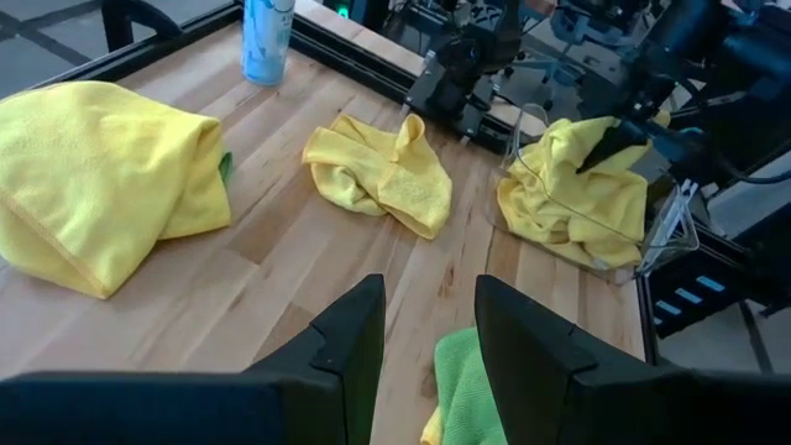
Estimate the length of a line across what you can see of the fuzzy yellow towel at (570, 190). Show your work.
Real size ≈ 18.8 cm
Edge pixels: (498, 185), (645, 196)
Size in the image = √((645 - 498)² + (196 - 185)²) = 147 px
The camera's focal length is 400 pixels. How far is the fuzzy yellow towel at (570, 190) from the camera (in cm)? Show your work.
Depth = focal length · real size / size in the image = 400 · 18.8 / 147 = 51.2 cm
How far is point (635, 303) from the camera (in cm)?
54.7
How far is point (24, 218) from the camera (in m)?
0.303
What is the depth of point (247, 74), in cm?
55.7
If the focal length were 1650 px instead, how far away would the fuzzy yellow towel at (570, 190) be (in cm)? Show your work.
Depth = focal length · real size / size in the image = 1650 · 18.8 / 147 = 211.0 cm
